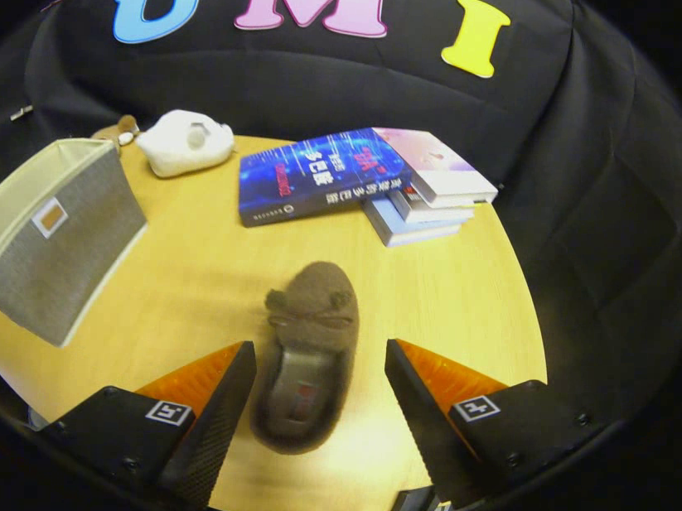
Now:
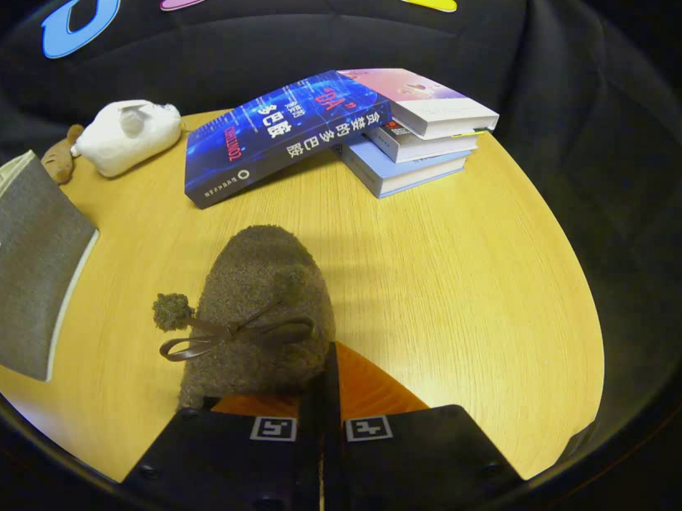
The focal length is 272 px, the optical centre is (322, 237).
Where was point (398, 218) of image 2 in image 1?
[399, 266]
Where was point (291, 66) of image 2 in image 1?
[336, 110]
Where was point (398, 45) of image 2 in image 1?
[430, 106]
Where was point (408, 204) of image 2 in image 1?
[408, 256]
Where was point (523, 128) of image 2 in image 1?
[526, 194]
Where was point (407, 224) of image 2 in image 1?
[403, 269]
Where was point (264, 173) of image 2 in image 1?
[304, 211]
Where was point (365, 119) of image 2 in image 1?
[390, 183]
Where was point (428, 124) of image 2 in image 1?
[437, 196]
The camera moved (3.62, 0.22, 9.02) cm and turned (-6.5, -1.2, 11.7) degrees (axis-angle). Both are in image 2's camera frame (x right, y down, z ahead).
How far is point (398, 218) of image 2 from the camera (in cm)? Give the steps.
Same point in image 1: (399, 266)
Lens distortion: small
Without the rotation = (399, 266) rotated by (6.5, 1.2, -11.7) degrees = (406, 218)
Shift in x = 406 - 398 = 8 px, too small to triangulate
Depth ≈ 29.9 cm
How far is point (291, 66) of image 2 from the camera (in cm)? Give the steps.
Same point in image 1: (336, 110)
Lens distortion: too large to triangulate
Depth ≈ 49.1 cm
